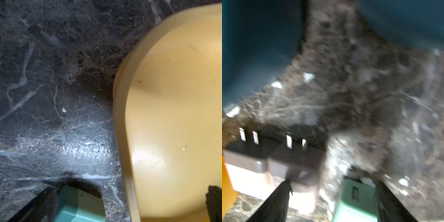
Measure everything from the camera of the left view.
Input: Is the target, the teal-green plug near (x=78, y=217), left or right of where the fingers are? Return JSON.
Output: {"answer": "left"}
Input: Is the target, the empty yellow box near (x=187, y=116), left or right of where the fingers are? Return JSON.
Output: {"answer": "right"}
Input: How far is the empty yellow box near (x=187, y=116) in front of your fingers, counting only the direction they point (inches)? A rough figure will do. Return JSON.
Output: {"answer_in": 3}
